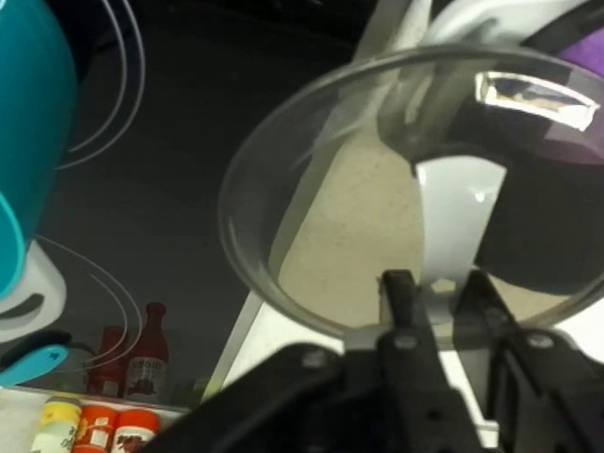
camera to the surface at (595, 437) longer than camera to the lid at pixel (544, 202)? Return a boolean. false
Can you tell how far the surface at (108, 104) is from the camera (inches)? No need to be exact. 10 in
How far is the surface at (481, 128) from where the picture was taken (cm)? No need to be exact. 14 cm
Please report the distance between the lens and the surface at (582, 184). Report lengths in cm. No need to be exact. 15 cm
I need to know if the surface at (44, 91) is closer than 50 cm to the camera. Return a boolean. true
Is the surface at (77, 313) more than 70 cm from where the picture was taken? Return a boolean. false
